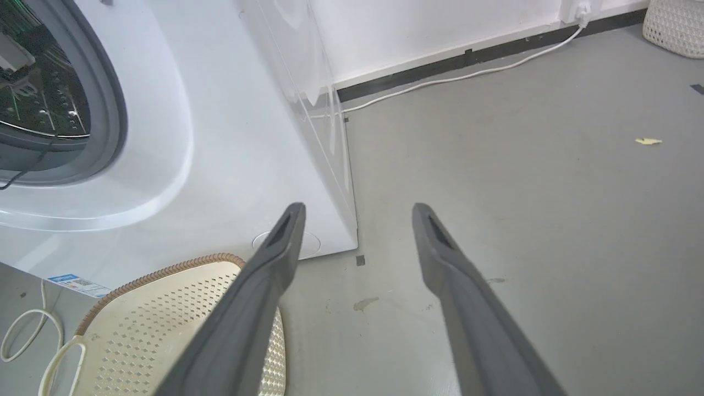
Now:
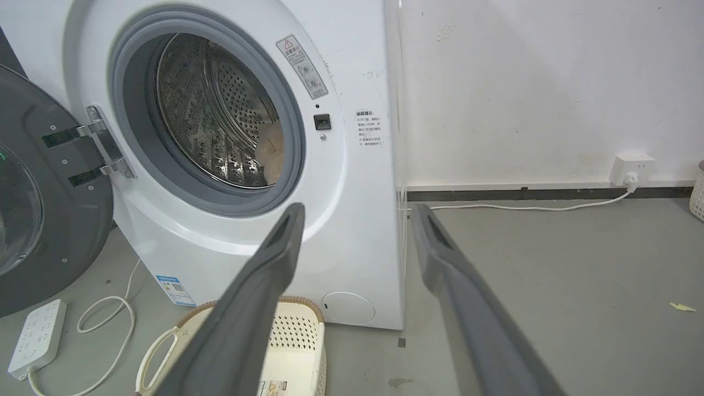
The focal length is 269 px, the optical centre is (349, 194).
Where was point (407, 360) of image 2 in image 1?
[370, 277]
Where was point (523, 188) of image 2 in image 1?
[467, 51]
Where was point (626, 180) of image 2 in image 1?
[578, 14]
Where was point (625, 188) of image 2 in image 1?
[576, 24]
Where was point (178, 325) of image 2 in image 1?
[80, 330]
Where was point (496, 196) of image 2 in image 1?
[438, 68]
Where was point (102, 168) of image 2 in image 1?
out of view
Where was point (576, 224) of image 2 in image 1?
[529, 79]
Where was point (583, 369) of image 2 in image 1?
[555, 234]
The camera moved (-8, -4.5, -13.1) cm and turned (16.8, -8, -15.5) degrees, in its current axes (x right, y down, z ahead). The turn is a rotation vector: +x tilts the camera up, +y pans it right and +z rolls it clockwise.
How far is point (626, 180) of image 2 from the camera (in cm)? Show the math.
Same point in image 1: (578, 14)
Lens distortion: too large to triangulate
Estimated depth ≈ 78.7 cm
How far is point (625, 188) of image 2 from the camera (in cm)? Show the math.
Same point in image 1: (576, 24)
Lens distortion: too large to triangulate
Estimated depth ≈ 80.5 cm
